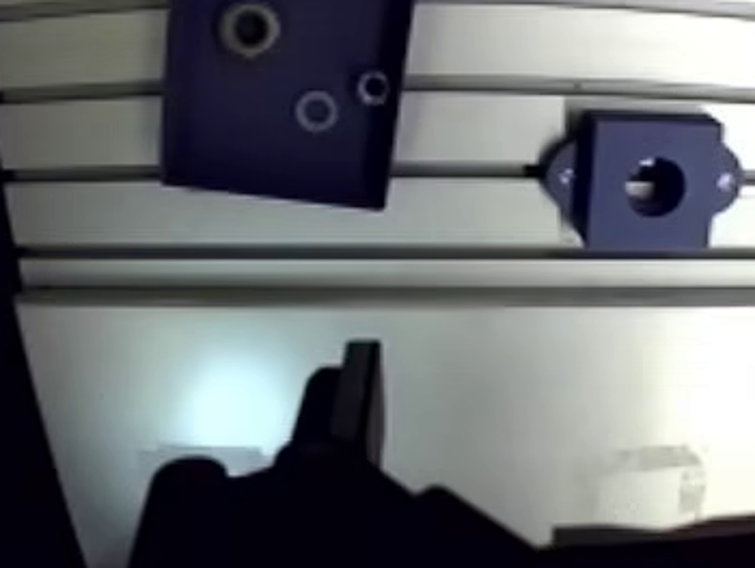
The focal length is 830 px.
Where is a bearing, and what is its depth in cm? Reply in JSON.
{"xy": [249, 29], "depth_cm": 42.2}
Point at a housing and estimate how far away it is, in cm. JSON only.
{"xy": [609, 197], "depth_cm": 45.1}
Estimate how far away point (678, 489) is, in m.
0.556
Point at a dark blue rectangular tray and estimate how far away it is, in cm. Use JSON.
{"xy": [231, 139], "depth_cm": 44.8}
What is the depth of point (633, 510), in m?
0.562
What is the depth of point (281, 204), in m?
0.471
